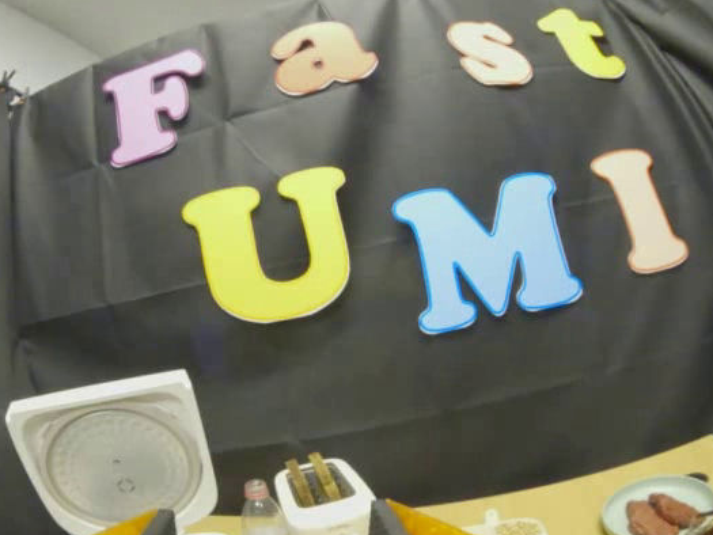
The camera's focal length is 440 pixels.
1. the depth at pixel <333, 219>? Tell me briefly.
Maybe 882 mm.
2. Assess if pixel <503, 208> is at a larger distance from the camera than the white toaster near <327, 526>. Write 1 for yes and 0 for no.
1
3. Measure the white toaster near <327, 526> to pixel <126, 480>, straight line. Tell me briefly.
That's roughly 286 mm.
